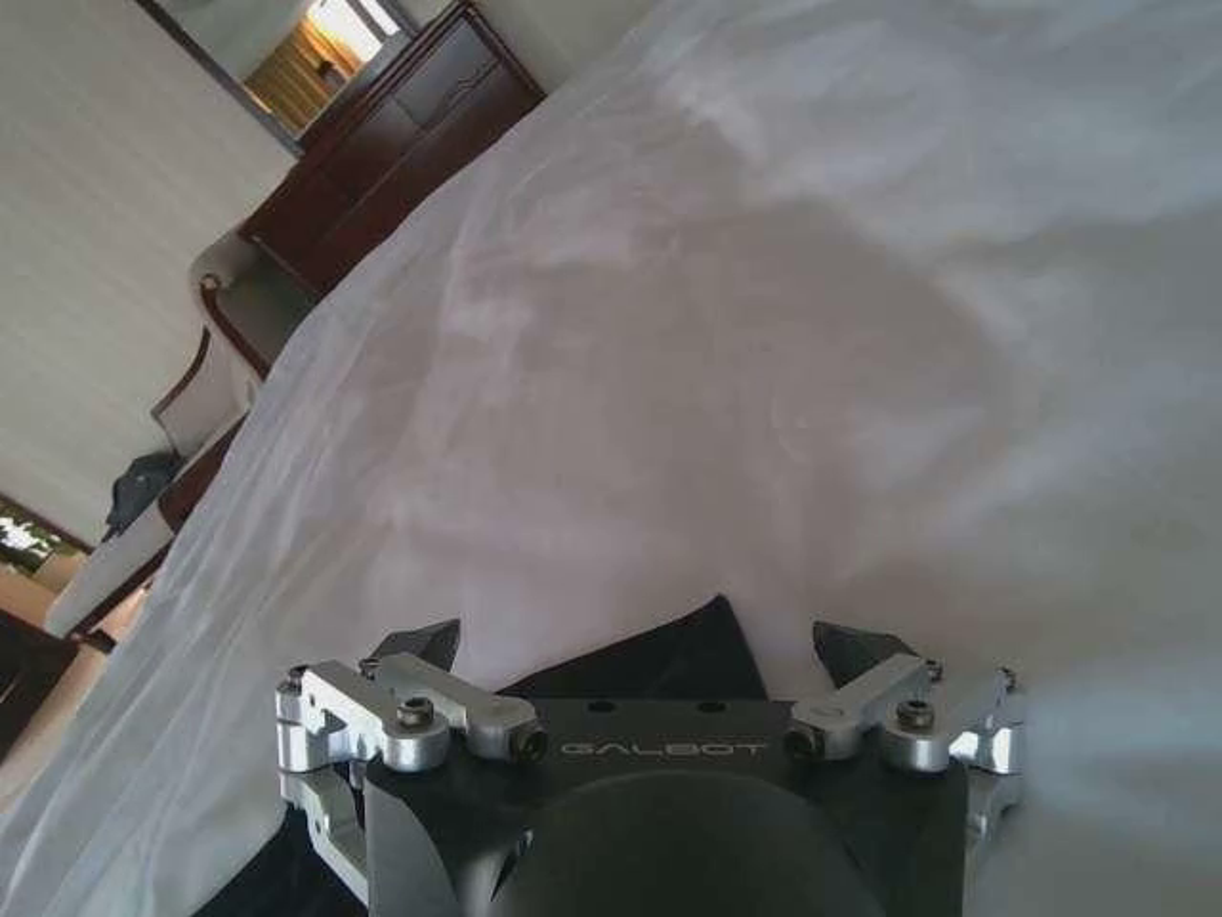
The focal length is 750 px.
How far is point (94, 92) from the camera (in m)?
2.820
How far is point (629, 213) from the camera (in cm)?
48.7
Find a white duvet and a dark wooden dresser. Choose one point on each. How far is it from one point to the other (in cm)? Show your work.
White duvet: at (821, 314), depth ≈ 27.9 cm
Dark wooden dresser: at (422, 113), depth ≈ 256.3 cm
Gap across the image ≈ 135.3 cm
Depth gap = 256.3 - 27.9 = 228.4 cm
Total distance = sqrt(gap across the image^2 + depth gap^2) = sqrt(135.3^2 + 228.4^2) = 265.5 cm
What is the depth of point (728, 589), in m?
0.225
